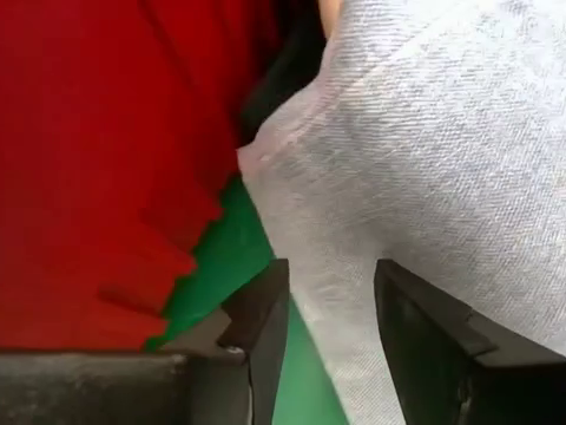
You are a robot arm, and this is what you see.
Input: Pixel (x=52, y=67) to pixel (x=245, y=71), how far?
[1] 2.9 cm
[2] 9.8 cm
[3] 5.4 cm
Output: [2] 9.8 cm
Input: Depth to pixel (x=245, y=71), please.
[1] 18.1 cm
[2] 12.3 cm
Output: [1] 18.1 cm
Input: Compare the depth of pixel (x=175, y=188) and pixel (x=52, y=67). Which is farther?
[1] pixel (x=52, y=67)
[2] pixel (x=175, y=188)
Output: [2] pixel (x=175, y=188)
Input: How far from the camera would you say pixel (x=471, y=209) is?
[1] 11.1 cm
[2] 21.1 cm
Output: [1] 11.1 cm
